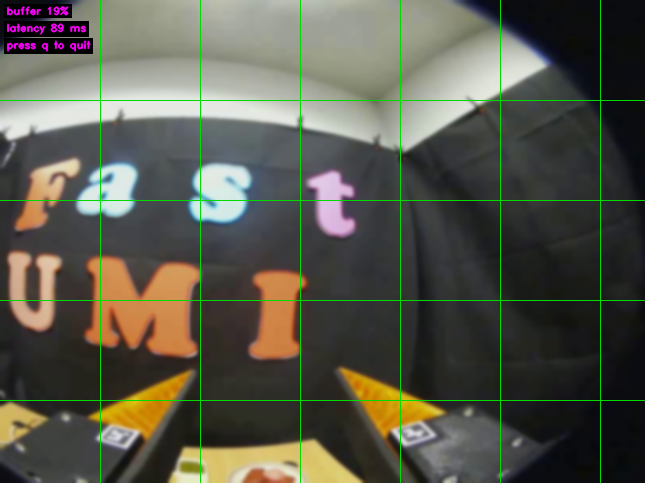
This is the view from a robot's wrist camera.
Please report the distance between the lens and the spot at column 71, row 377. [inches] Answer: 15.0 inches
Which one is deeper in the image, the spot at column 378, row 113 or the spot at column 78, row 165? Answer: the spot at column 378, row 113
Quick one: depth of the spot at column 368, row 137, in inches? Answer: 65.7 inches
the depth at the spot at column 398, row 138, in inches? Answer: 67.2 inches
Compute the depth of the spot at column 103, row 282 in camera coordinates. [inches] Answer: 20.8 inches
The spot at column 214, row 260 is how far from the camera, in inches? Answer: 27.1 inches
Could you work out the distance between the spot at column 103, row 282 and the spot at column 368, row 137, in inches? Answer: 69.4 inches
